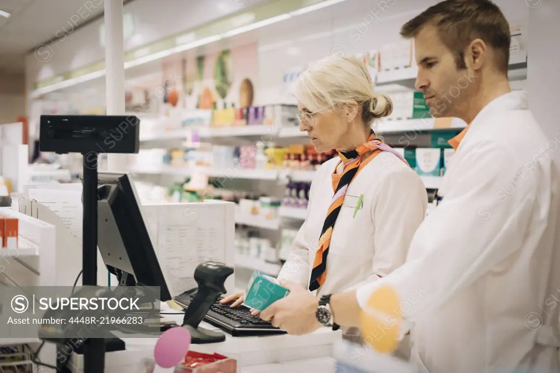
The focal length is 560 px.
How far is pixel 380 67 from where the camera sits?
3697 mm

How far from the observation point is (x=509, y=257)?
143 cm

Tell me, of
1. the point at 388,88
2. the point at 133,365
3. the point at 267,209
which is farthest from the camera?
the point at 267,209

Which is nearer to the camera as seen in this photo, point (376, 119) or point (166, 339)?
point (166, 339)

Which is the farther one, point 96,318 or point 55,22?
point 55,22

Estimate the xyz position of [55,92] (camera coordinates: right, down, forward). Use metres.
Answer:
(-4.81, -2.01, 11.90)

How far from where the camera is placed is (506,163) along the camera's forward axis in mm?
1382

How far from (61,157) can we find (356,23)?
665cm

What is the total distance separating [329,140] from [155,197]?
4.22 metres

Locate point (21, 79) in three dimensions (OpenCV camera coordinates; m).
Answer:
(-6.08, -2.52, 13.09)

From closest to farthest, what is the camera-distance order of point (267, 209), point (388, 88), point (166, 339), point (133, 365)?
point (166, 339)
point (133, 365)
point (388, 88)
point (267, 209)

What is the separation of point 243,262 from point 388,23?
2.70 metres

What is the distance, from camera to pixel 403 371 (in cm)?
166

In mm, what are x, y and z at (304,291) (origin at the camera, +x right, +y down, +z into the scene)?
(72, 314, 1657)

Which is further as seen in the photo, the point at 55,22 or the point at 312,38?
the point at 55,22

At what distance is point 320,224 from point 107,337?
37.5 inches

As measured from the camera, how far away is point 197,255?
252cm

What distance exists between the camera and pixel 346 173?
6.90 feet

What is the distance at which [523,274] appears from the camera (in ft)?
4.64

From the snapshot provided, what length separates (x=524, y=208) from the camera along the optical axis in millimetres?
1379

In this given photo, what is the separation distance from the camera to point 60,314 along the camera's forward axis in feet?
4.37

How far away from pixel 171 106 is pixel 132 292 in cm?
684

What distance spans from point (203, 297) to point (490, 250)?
0.81m
